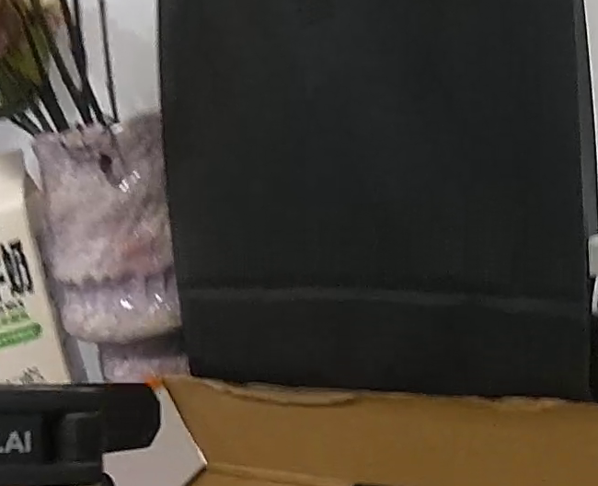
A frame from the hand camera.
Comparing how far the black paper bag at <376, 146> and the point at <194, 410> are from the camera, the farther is the point at <194, 410>.
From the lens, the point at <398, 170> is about 34 centimetres away.
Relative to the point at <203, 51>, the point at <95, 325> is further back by 6 centimetres.
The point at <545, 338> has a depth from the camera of 32 centimetres.
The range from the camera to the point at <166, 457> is 42 centimetres.
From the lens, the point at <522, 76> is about 30 centimetres away.
